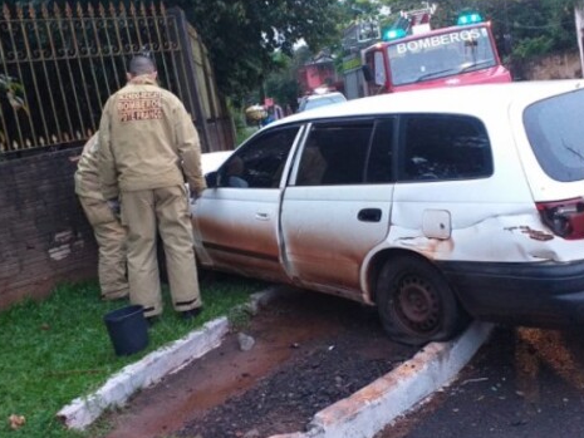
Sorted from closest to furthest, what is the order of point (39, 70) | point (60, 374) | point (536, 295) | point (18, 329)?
point (536, 295) → point (60, 374) → point (18, 329) → point (39, 70)

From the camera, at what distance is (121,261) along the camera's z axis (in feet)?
21.0

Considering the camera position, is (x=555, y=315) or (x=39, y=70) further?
(x=39, y=70)

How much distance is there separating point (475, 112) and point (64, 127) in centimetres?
414

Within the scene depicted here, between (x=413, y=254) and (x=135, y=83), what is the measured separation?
2382 mm

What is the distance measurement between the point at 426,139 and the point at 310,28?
9401 millimetres

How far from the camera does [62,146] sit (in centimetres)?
710

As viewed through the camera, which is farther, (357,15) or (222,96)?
(357,15)

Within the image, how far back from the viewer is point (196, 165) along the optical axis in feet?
18.6

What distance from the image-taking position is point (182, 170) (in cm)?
572

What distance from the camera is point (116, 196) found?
5856mm

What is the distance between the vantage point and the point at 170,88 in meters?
7.95

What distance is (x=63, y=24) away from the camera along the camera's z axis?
694 centimetres

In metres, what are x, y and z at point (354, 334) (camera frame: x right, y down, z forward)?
(0.41, 0.76, 5.17)

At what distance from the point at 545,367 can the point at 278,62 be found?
1078 cm

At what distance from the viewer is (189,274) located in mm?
5536

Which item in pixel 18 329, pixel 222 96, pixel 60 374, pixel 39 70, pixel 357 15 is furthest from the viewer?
pixel 357 15

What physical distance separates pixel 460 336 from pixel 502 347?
393mm

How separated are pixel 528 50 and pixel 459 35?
72.0 ft

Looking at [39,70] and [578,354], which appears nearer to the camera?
[578,354]

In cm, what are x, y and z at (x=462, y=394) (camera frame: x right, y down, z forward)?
(91, 94, 421)

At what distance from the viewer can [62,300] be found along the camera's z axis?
6369mm

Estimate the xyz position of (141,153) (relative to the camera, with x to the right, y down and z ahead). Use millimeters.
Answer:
(-1032, -447, 5399)
